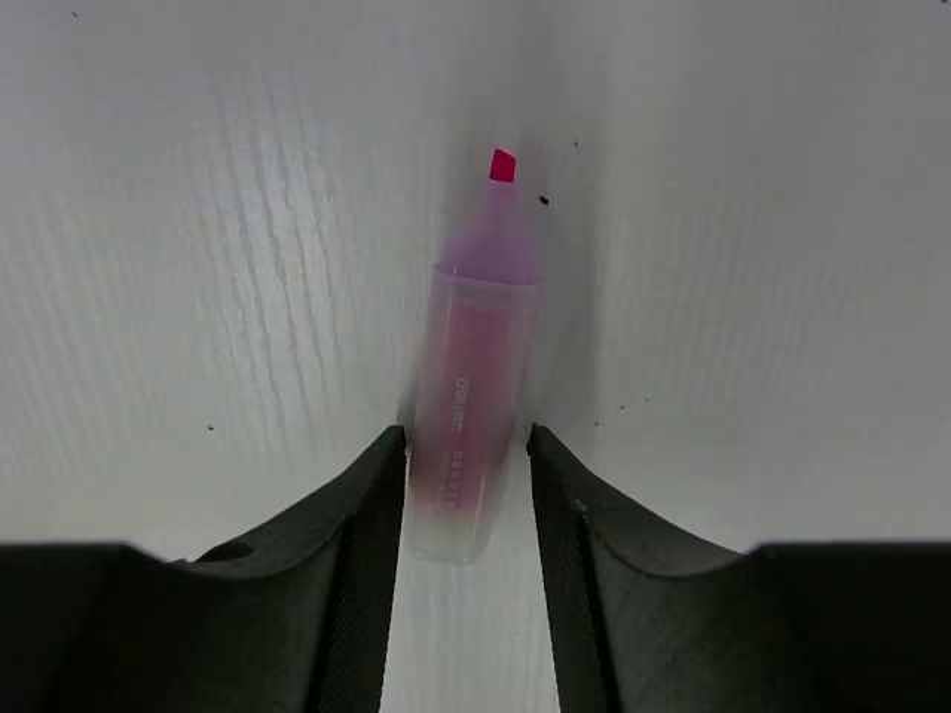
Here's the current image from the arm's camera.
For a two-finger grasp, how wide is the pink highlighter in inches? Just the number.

0.9

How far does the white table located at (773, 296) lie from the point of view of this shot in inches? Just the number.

5.3

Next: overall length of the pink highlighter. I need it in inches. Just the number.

4.1

